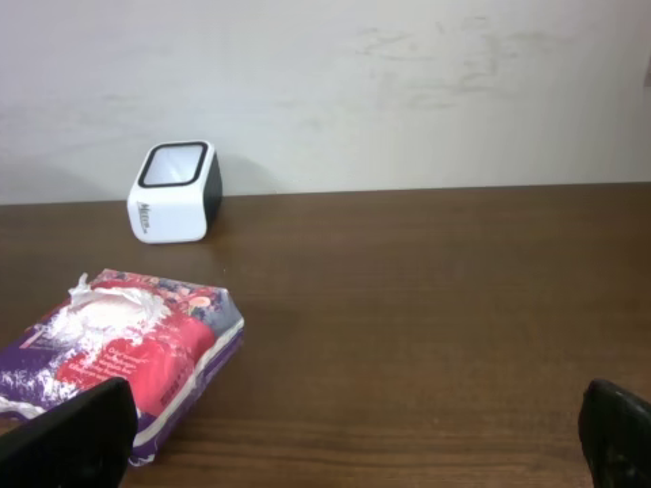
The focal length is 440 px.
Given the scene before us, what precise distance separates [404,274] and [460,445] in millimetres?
194

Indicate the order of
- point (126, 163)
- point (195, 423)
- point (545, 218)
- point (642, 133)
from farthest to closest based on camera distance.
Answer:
1. point (126, 163)
2. point (642, 133)
3. point (545, 218)
4. point (195, 423)

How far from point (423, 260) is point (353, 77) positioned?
260 mm

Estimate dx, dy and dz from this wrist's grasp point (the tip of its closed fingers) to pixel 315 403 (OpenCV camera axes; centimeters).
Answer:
(-1.2, 7.6, 21.1)

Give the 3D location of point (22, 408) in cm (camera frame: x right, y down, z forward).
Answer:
(-18.5, 10.1, 27.8)

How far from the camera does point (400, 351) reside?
342 mm

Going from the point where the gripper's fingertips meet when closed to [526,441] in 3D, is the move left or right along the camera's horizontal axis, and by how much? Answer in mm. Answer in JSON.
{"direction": "right", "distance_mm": 119}

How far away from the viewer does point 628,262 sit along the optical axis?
0.421 meters

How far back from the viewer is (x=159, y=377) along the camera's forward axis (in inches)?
10.63

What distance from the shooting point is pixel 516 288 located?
0.399 m

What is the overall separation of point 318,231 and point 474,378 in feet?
0.904

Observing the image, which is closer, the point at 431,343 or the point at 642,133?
the point at 431,343

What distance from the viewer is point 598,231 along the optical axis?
0.479 meters

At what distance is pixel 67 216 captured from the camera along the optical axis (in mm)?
635

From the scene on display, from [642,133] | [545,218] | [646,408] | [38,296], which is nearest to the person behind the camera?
[646,408]

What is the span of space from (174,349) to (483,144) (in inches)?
18.70

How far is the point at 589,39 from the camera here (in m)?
0.508

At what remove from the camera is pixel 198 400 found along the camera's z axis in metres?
0.318

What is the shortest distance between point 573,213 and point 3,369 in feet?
1.864

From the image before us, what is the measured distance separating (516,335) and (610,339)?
0.072 meters

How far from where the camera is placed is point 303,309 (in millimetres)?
401

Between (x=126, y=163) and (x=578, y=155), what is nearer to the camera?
(x=578, y=155)

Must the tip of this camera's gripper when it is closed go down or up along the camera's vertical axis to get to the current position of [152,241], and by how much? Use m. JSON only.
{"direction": "up", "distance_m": 0.037}

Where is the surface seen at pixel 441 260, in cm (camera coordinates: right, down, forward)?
(12.1, 1.8, 45.2)

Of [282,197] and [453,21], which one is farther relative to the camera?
[282,197]

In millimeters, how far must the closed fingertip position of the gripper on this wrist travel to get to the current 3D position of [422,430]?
210

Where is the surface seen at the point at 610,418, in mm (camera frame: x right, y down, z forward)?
(54, 33, 80)
